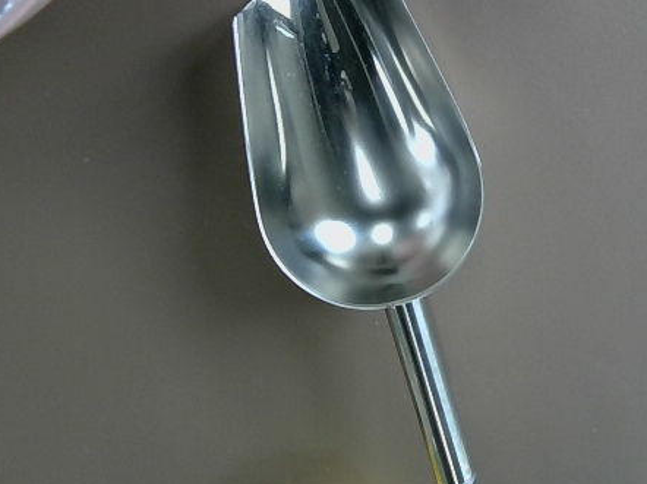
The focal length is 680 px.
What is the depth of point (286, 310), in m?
0.342
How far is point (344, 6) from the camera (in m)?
0.290
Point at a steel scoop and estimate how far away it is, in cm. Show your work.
Location: (354, 173)
Edges: (270, 252), (482, 212)
Size in the image = √((482 − 270)² + (252 − 212)²) = 216 px
Actual size ≈ 9.1 cm
Depth = focal length × actual size ÷ size in the image = 680 × 9.1 ÷ 216 = 28.6 cm
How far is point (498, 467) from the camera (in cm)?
37.7
